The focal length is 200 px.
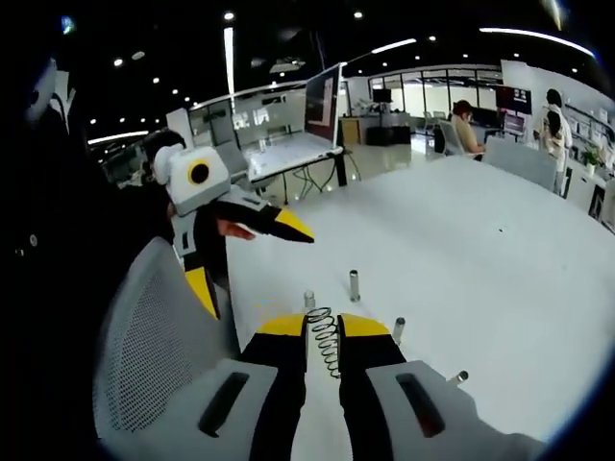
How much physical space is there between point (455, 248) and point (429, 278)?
0.362 feet

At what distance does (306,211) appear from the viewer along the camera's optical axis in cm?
58.7

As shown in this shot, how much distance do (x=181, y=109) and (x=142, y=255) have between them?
534.7cm

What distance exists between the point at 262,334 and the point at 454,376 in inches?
9.63

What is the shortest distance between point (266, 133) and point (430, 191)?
5.142 metres

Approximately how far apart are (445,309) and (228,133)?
18.493 ft

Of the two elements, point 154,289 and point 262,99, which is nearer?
point 154,289

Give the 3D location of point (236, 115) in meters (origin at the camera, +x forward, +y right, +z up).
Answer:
(4.480, -2.055, 2.911)

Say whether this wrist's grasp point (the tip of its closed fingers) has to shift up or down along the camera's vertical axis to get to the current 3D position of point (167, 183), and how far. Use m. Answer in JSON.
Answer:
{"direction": "up", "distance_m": 0.113}

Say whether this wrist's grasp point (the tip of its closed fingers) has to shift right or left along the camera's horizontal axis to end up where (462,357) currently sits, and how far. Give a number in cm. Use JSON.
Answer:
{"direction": "right", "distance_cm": 18.5}

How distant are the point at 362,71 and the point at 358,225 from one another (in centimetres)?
602.4

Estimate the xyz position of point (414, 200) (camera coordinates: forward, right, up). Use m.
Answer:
(0.539, 0.286, 0.078)

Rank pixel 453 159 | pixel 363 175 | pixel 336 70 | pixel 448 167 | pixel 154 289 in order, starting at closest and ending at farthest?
pixel 154 289 < pixel 336 70 < pixel 448 167 < pixel 453 159 < pixel 363 175

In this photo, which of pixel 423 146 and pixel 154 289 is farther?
pixel 423 146

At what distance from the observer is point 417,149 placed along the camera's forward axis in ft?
13.505

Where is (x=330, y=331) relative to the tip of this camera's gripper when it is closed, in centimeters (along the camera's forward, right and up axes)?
(13.6, 1.6, -8.6)

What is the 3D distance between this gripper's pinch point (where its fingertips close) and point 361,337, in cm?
4.8

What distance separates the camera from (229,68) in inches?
126.07

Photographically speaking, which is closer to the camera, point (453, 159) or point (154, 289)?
point (154, 289)

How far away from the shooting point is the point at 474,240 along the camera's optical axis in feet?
1.140

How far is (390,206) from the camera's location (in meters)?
0.534

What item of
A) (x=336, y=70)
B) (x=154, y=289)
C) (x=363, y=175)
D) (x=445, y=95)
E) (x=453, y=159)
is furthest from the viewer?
(x=445, y=95)

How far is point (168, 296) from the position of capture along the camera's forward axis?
0.735 feet

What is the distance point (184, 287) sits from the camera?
0.265m

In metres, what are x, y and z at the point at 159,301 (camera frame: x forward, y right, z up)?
(0.204, -0.211, -0.100)

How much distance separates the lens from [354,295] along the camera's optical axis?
0.961 feet

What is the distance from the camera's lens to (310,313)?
0.963 ft
